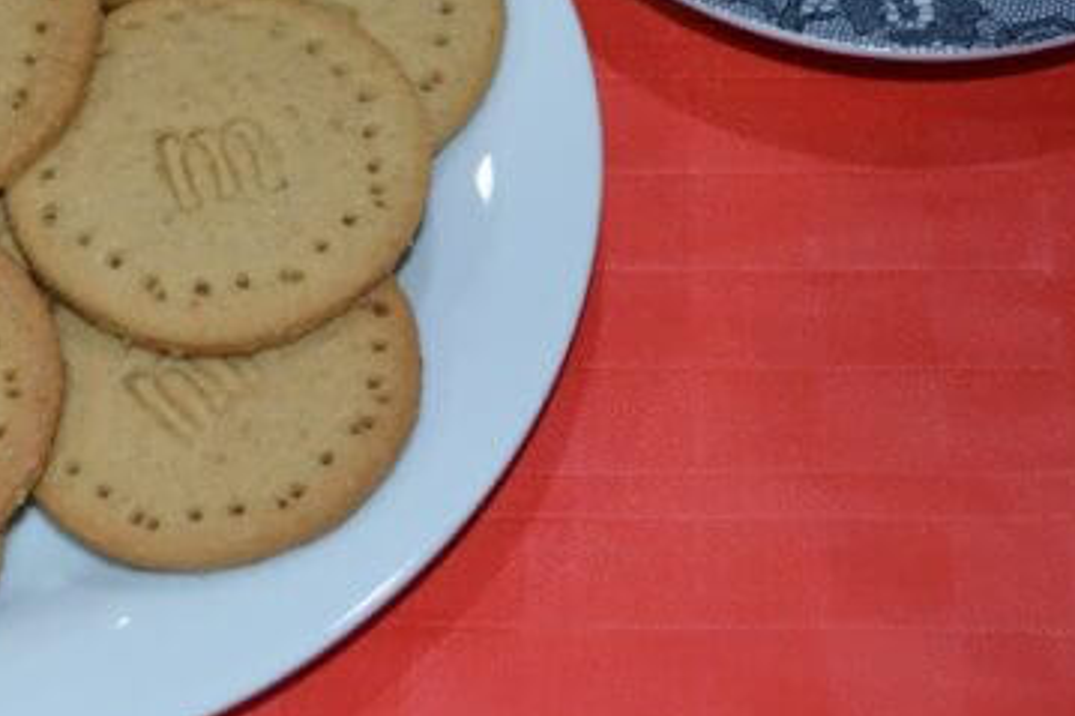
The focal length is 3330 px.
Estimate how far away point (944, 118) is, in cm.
60.6
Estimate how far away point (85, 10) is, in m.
0.557
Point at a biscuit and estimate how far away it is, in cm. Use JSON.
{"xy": [226, 172], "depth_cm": 55.0}
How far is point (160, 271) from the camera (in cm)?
54.1
